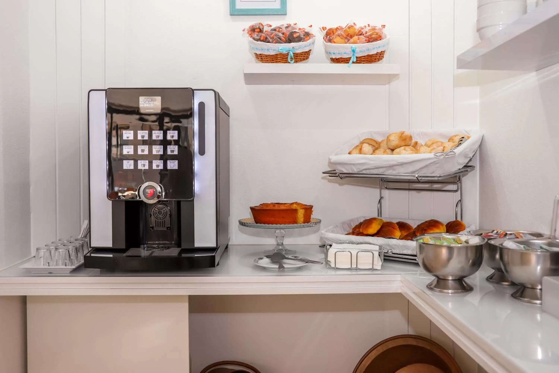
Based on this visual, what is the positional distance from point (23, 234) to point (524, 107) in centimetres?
164

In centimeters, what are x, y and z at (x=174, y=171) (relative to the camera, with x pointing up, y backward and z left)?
(4, -116, 29)

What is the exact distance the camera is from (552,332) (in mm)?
742

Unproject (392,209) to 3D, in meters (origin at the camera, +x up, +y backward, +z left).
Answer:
(-0.09, -1.64, -0.45)

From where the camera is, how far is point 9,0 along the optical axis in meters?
1.31

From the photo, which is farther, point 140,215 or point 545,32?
point 140,215

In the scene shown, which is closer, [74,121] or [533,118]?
[533,118]

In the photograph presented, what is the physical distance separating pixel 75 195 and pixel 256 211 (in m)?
0.72

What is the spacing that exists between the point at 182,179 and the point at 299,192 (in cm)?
60

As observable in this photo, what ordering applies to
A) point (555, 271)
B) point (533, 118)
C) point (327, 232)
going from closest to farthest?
point (555, 271) < point (533, 118) < point (327, 232)

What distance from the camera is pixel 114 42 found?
158cm

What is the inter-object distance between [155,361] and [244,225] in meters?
0.48

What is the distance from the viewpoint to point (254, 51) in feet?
4.70

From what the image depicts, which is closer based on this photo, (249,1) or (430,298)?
(430,298)

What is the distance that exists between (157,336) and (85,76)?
99 centimetres

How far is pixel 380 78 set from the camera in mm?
1554

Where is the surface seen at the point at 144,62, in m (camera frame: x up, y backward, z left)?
(0.48, -1.60, 0.52)

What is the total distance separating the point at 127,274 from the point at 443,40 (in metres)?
1.35

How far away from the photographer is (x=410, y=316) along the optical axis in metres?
1.63

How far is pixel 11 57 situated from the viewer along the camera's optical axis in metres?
1.32

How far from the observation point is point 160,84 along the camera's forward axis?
63.3 inches

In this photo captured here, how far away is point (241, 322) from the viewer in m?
1.65

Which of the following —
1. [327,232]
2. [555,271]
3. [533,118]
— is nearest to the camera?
[555,271]
